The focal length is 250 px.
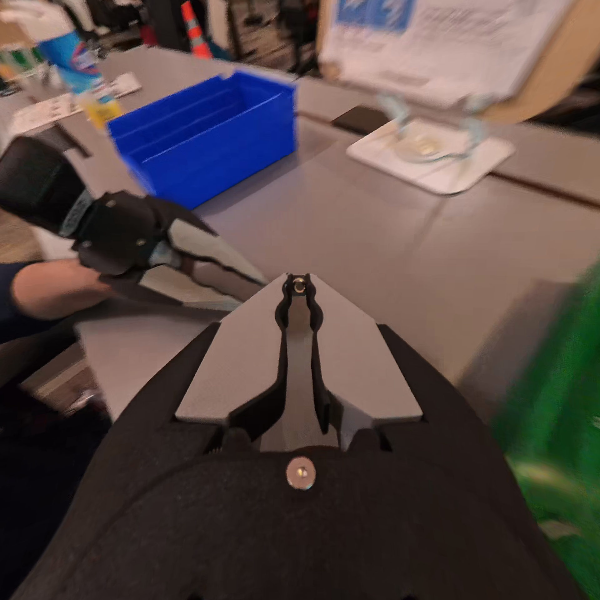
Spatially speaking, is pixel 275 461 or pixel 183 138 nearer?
pixel 275 461

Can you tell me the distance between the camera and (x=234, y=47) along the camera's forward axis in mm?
3647

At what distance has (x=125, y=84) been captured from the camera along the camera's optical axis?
0.94 m

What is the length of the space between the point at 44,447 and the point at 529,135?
2.694 feet

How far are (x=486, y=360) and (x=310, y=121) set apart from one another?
0.59 meters

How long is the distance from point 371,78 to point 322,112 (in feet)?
0.99

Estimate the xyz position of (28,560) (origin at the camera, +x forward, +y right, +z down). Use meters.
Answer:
(0.210, -0.226, 0.217)

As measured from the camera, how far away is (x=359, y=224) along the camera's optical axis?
369mm

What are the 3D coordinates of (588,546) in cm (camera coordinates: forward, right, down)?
(16.5, 18.9, 16.1)

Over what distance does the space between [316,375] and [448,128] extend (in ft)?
1.96

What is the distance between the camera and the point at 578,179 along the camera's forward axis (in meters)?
0.36

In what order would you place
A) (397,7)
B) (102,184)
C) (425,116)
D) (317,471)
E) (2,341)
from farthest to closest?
(102,184), (425,116), (2,341), (397,7), (317,471)

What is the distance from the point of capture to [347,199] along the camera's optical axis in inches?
15.91

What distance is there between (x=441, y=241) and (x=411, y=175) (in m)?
0.14

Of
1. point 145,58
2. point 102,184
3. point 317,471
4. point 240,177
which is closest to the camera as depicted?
point 317,471

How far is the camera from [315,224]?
0.38 m

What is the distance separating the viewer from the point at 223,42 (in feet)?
10.65

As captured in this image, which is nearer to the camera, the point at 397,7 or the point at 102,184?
the point at 397,7

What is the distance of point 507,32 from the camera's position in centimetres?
23.3

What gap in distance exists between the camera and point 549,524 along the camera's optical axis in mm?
176

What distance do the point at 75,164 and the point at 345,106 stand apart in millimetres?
673

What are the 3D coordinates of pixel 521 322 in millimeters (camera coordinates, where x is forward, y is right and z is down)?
(259, 228, 23)

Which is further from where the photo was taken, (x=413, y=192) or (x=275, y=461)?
(x=413, y=192)

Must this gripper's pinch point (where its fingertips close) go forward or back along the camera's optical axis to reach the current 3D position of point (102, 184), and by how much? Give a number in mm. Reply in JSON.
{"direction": "forward", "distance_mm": 393}

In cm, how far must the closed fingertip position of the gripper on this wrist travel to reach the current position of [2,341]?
43.1

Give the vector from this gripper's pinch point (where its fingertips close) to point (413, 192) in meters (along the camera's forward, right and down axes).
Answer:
(0.238, 0.177, -0.153)

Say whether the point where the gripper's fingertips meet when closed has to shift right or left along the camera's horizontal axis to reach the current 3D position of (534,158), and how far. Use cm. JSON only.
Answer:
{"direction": "right", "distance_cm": 36.7}
